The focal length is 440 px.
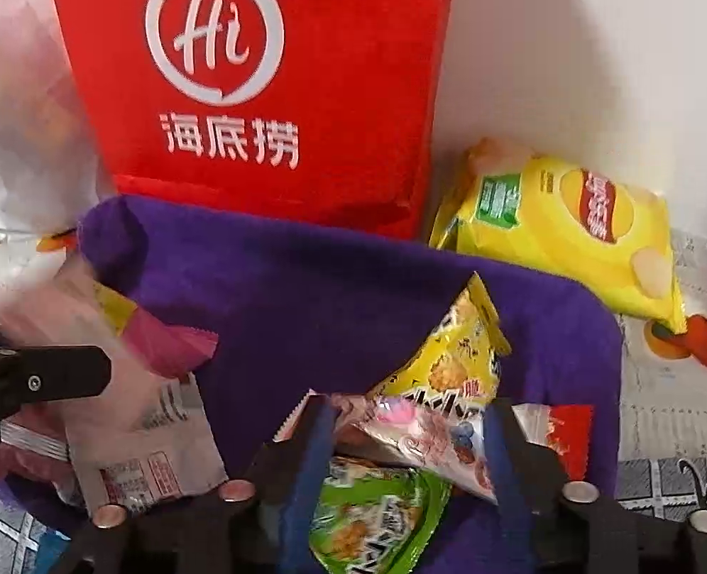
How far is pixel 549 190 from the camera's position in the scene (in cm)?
26.5

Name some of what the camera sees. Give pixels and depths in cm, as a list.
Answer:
- red paper bag (272,49): 18.4 cm
- yellow snack packet (450,361): 18.7 cm
- small red packet (563,432): 17.6 cm
- purple towel (329,297): 26.2 cm
- long bear-print packet (429,439): 15.9 cm
- yellow chip bag (571,226): 25.5 cm

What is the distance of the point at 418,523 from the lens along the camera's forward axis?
0.157 meters

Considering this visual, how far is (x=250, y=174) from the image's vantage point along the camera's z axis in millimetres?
250

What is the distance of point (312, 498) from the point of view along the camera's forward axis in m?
0.086

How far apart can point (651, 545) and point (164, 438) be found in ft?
0.612

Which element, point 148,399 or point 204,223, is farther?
point 204,223

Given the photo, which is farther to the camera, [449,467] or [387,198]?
[387,198]

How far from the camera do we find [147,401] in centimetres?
18.0

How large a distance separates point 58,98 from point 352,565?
35.1cm

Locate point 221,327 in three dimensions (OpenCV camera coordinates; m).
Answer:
(-0.080, 0.024, 0.253)

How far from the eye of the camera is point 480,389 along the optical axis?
0.613 ft

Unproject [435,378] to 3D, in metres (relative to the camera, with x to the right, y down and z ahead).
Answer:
(0.035, 0.040, 0.186)

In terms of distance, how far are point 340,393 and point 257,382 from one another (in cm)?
4.6

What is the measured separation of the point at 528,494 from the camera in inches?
2.86

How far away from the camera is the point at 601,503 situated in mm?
66

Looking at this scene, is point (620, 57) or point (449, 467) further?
point (620, 57)

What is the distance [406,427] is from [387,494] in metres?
0.029
